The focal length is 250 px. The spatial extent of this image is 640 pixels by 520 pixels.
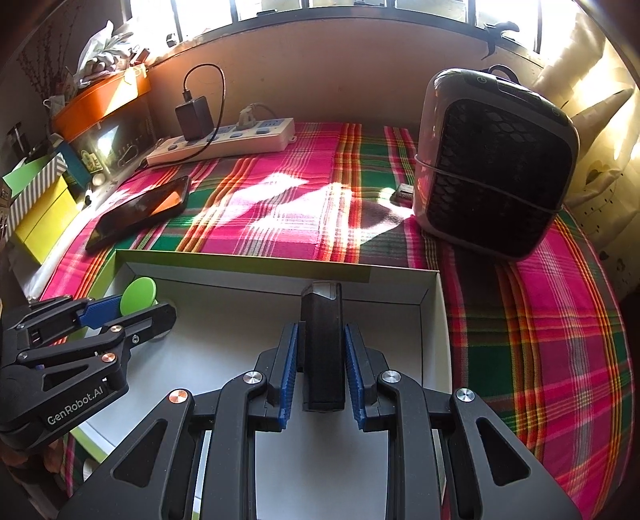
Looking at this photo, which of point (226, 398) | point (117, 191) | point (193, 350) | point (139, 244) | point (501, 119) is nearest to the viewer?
point (226, 398)

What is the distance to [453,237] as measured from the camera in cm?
16.4

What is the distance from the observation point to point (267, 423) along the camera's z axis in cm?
6.3

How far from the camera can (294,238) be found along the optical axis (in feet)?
0.629

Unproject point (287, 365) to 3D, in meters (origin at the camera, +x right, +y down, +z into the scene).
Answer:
(-0.011, 0.036, 0.086)

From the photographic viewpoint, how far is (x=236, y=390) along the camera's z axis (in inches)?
2.70

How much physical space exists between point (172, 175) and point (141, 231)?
128 mm

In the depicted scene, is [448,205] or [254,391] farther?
[448,205]

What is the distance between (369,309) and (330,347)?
4.4cm

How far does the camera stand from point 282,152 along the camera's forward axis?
0.963 feet

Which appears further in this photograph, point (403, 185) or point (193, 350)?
point (403, 185)

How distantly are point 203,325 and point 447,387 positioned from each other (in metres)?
0.144

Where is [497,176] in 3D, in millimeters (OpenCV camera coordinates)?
(111, -57, 115)

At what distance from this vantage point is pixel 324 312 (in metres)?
0.123

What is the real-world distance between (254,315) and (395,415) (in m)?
0.110

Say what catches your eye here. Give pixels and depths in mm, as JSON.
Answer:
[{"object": "slim black block", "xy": [323, 343], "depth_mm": 114}]

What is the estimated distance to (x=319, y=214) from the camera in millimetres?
208

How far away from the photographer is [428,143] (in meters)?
0.132
